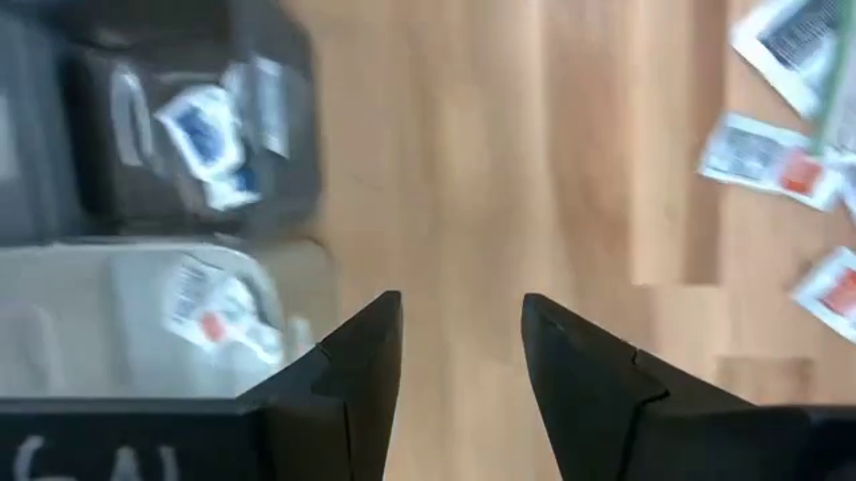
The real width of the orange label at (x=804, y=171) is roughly 0.6 inches.
